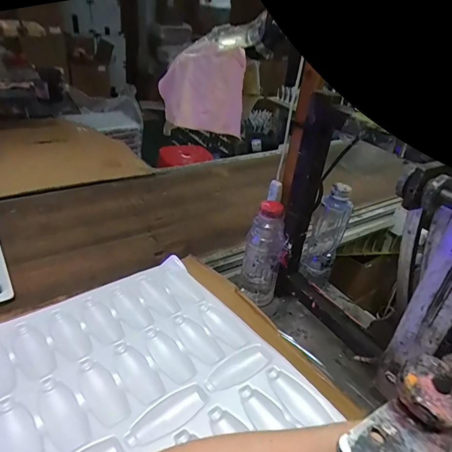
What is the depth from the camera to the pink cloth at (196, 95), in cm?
55.3
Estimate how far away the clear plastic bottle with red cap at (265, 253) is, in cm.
64.5
